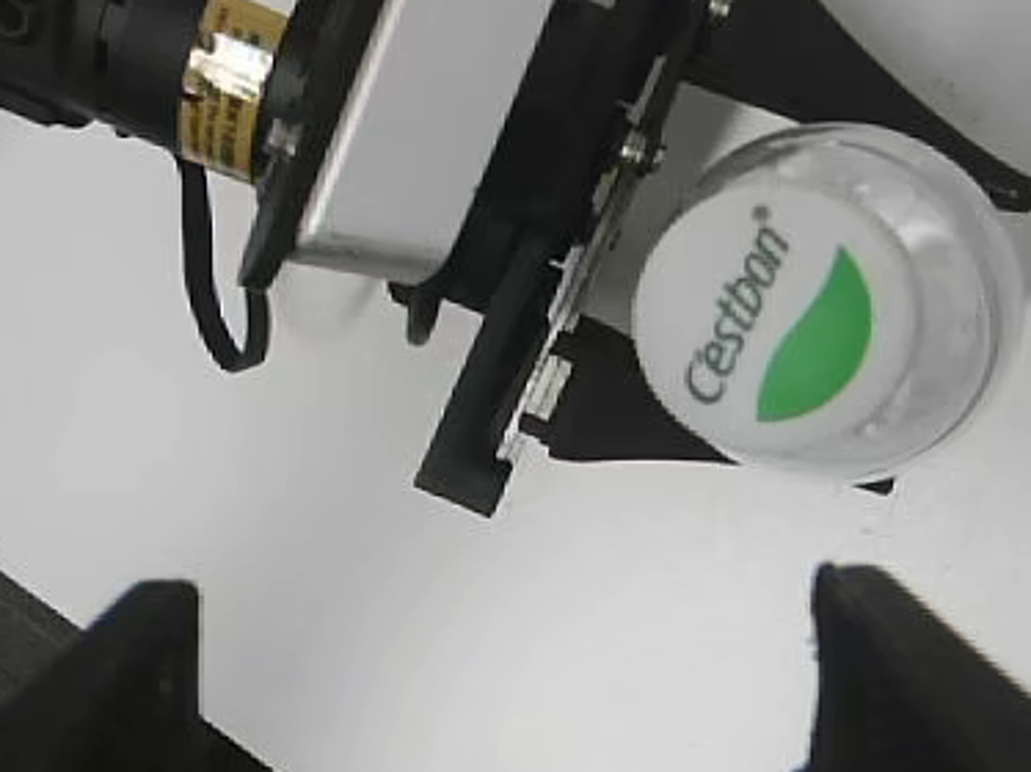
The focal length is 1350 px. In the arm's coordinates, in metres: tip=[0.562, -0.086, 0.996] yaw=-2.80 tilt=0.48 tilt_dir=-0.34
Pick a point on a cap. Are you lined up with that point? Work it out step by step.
Cap: at (795, 321)
Going straight down, the gripper lands at: (832, 398)
Offset right in the image ≈ 0.018 m (measured in the arm's xy plane; from this camera angle, the point appears left of the landing spot)
Offset up in the image ≈ 0.031 m
Image right, in the arm's axes = (cos(yaw), sin(yaw)) = (cos(-2.80), sin(-2.80)) = (-0.942, -0.335)
Image up, in the arm's axes = (-sin(yaw), cos(yaw)) = (0.335, -0.942)
Move = offset right · image right + offset up · image up = 0.018 · (-0.942, -0.335) + 0.031 · (0.335, -0.942) = (-0.007, -0.035) m
New position = tip + move = (0.562, -0.086) + (-0.007, -0.035) = (0.555, -0.121) m
Length of the move = √((-0.007)² + (-0.035)²) = 0.036 m
Lined up (within 0.02 m)? 0.036 ≥ 0.02, so no
